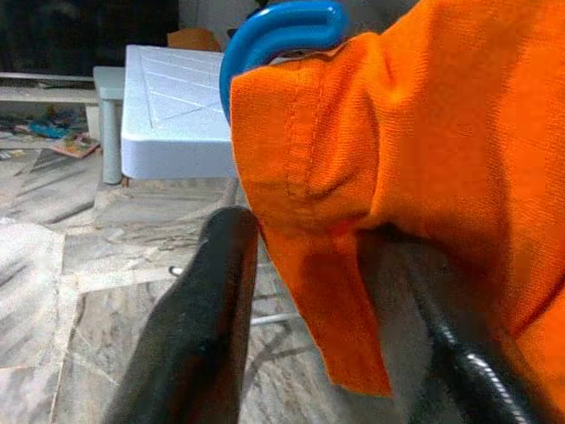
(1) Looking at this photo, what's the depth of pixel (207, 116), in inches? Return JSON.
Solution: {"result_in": 18.1}
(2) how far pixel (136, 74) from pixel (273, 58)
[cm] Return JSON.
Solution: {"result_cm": 62.3}
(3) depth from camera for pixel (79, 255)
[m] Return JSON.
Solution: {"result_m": 1.201}
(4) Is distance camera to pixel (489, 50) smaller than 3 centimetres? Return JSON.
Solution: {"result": false}
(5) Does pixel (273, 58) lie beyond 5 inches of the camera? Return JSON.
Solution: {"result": false}
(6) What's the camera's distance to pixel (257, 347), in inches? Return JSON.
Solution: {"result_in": 39.5}
